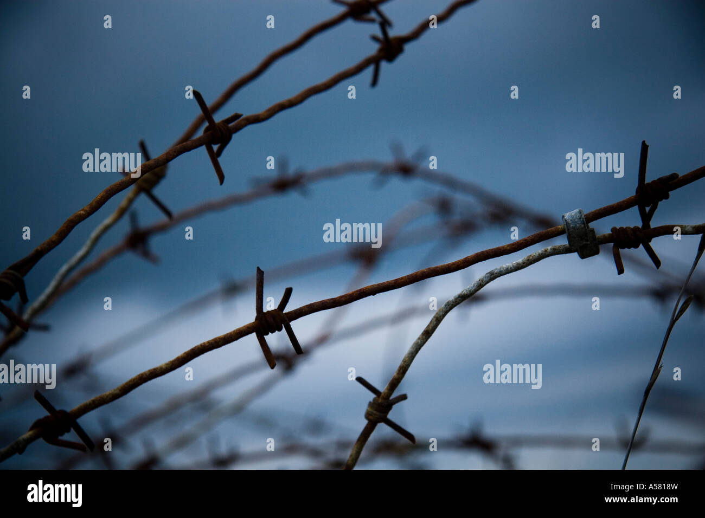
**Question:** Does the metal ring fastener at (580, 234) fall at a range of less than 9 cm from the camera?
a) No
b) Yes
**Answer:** a

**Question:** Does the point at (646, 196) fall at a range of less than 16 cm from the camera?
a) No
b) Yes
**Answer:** a

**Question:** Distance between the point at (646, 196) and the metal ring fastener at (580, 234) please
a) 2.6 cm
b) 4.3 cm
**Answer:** a

